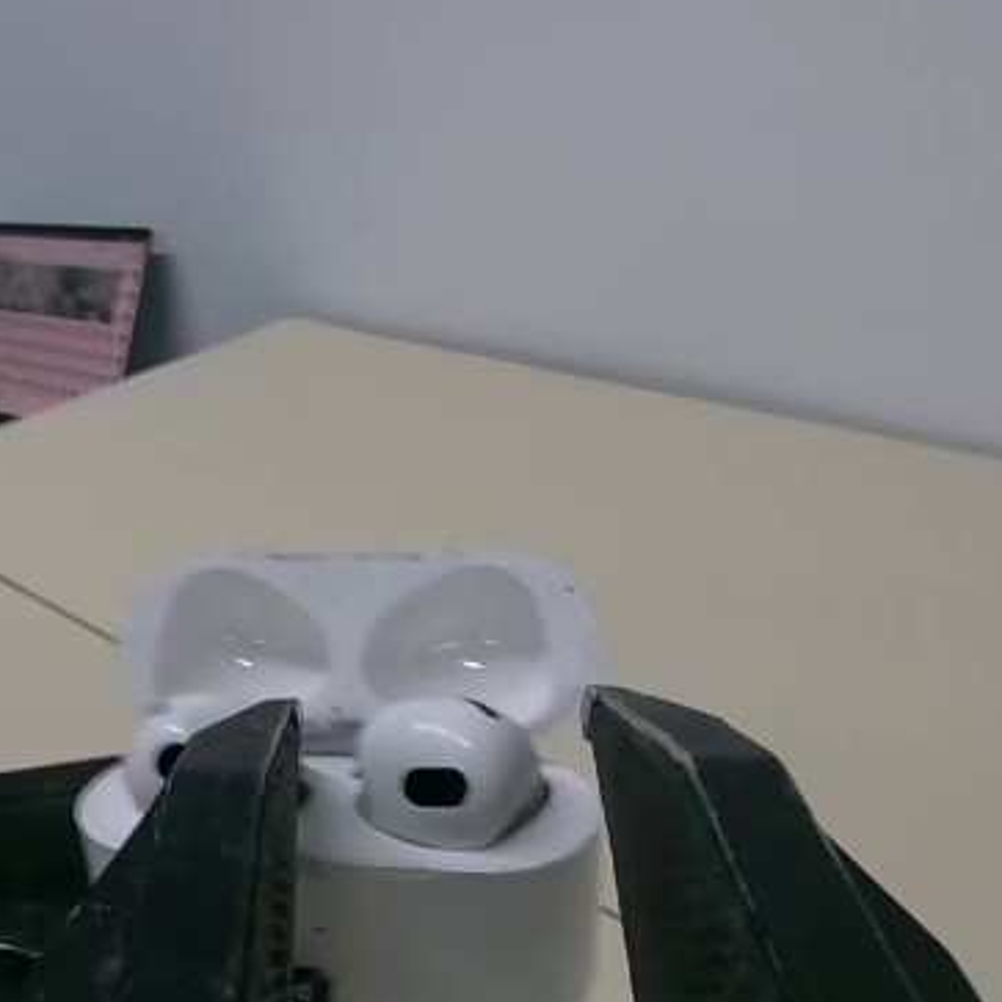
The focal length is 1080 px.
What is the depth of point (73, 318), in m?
0.954
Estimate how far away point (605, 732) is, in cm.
9.3
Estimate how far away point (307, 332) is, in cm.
84.8
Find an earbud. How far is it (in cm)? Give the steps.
Location: (448, 768)
Opposite edges: (362, 774), (542, 774)
Size in the image = 542 - 362 = 180 px
Real size: about 1.7 cm
Distance = focal length * real size / size in the image = 1080 * 1.7 / 180 = 10.2 cm
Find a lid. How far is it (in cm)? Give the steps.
Location: (349, 633)
Opposite edges: (122, 655), (597, 647)
Size in the image = sqrt((597 - 122)^2 + (655 - 647)^2) = 475 px
Real size: about 5.3 cm
Distance = focal length * real size / size in the image = 1080 * 5.3 / 475 = 12.1 cm
